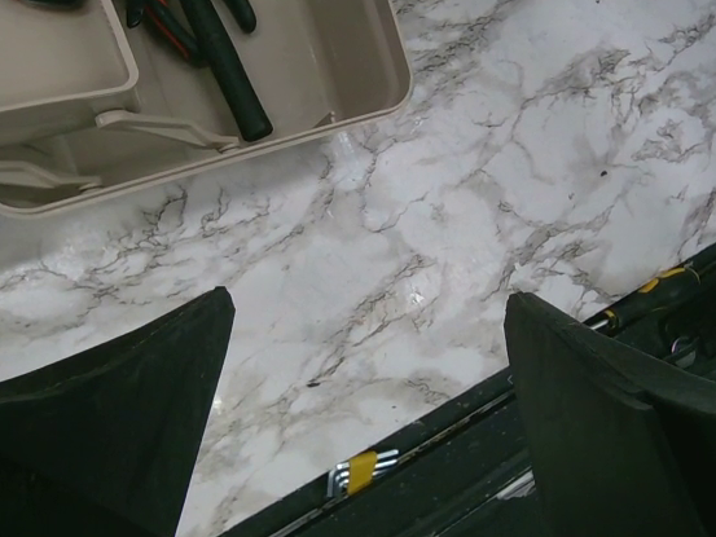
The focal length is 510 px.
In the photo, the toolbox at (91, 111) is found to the left of the gripper.
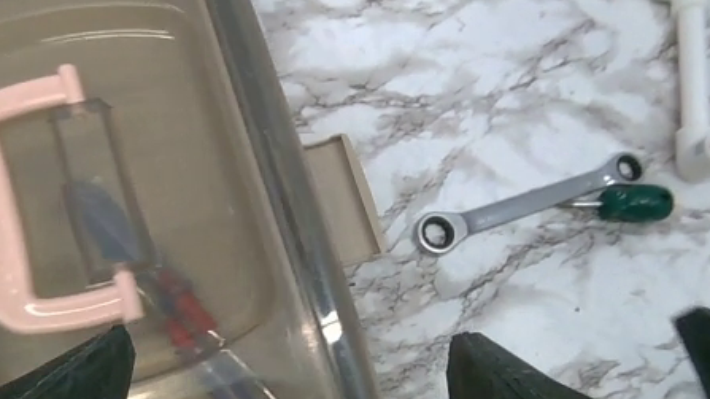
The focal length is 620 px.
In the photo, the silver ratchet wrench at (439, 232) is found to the right of the gripper.
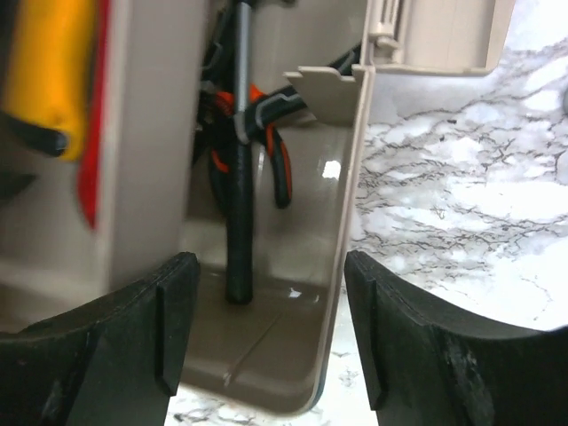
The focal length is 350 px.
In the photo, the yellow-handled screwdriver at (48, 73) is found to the left of the gripper.
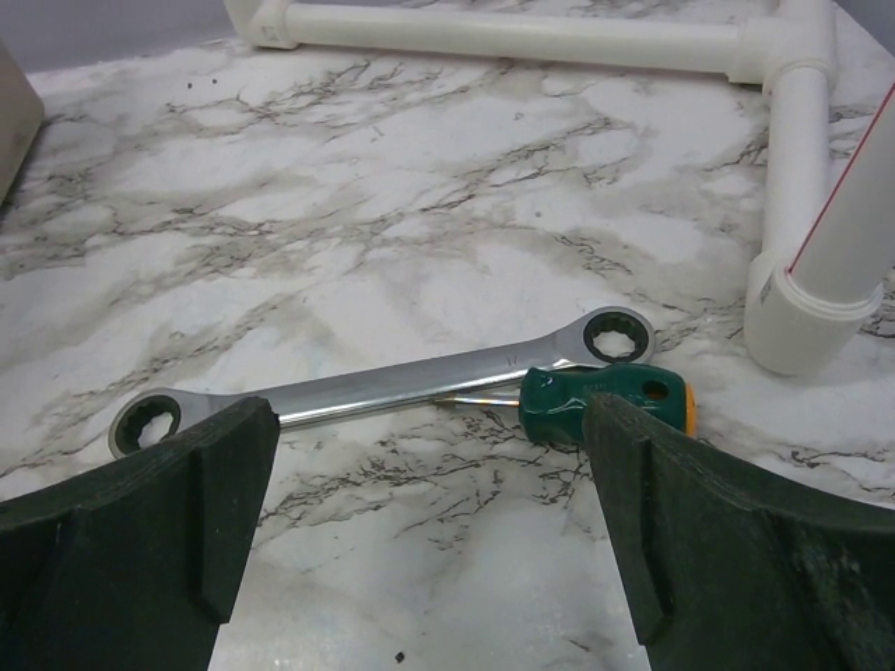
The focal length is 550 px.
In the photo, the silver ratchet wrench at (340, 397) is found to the left of the gripper.
